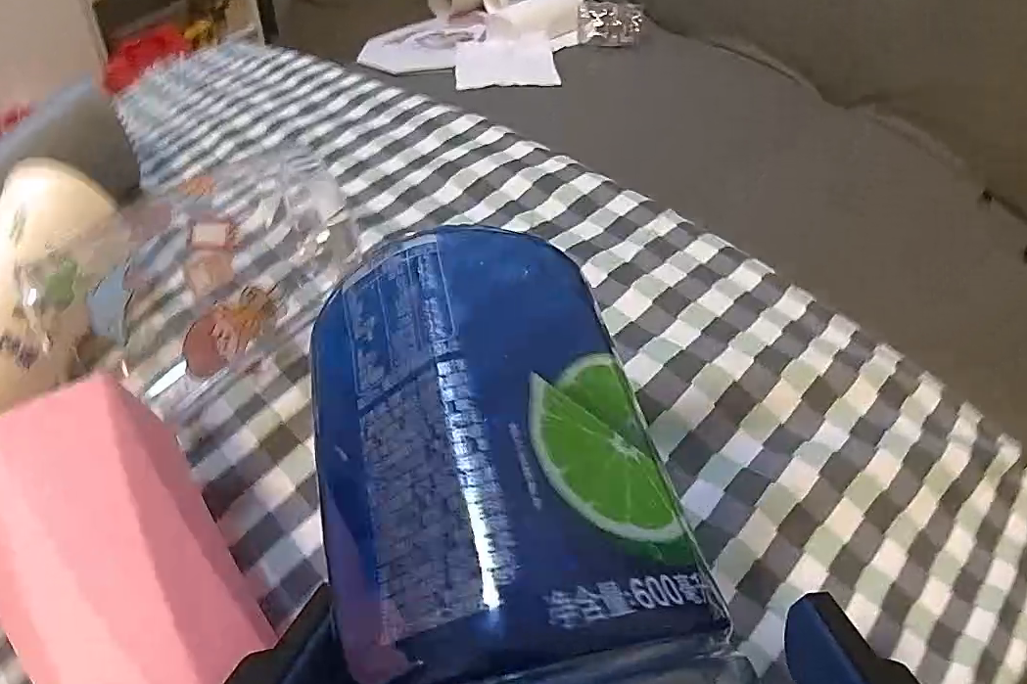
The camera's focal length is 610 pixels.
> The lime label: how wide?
That'd be about 5.5 cm.
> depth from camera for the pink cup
Roughly 8.4 cm.
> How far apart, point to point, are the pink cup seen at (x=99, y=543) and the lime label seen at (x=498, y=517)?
Somewhere around 7.7 cm.
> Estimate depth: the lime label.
8.2 cm, roughly.
